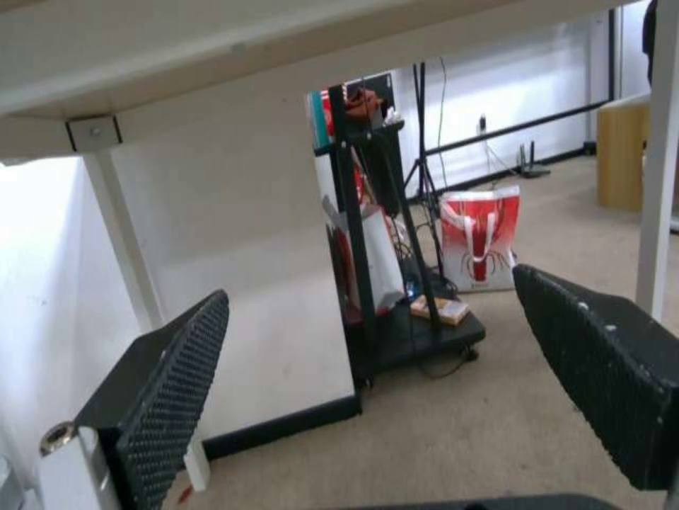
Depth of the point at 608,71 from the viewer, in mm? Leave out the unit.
2790
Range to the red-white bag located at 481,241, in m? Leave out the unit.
1.347
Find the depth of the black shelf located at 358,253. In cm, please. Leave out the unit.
103.4
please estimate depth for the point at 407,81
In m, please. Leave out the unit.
2.791
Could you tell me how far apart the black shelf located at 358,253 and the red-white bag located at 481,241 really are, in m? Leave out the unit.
0.588
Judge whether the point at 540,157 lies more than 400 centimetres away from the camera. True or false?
false
